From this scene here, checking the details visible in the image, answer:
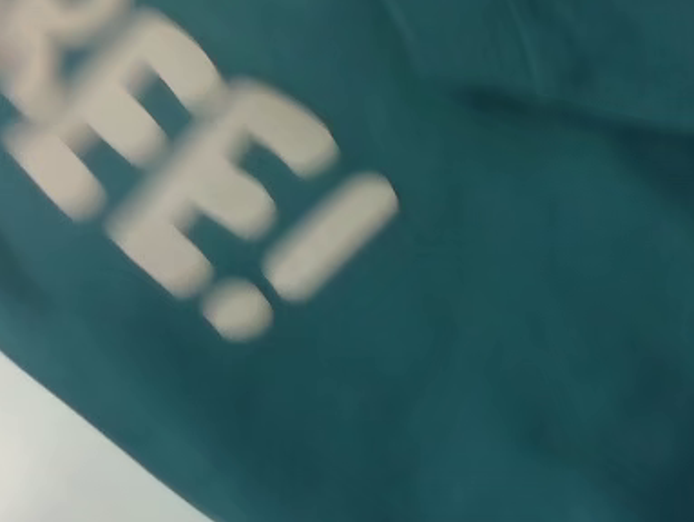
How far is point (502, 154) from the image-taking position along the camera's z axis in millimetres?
244

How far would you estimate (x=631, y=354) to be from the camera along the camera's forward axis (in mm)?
219

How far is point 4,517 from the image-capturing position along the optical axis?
11.27 inches

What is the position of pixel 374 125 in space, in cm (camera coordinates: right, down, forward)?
(0.6, -3.1, 25.5)

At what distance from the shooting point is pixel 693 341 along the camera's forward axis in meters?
0.214

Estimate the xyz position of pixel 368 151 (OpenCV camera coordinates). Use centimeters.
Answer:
(0.5, -2.5, 25.4)

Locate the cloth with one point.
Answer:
(658, 318)

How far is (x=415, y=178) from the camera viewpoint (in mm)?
249

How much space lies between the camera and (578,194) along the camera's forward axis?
23.2cm

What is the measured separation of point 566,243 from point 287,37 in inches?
3.34

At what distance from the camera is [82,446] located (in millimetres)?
278

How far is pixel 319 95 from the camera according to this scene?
26.0 centimetres
